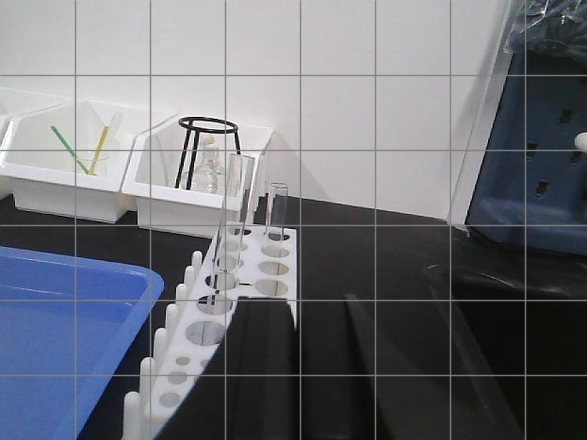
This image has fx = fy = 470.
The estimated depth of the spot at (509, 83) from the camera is 69.1 cm.
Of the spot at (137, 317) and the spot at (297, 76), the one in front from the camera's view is the spot at (137, 317).
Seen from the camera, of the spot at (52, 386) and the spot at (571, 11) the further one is the spot at (571, 11).
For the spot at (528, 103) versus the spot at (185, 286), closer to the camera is the spot at (185, 286).
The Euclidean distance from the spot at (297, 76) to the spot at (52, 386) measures 54.9 cm.
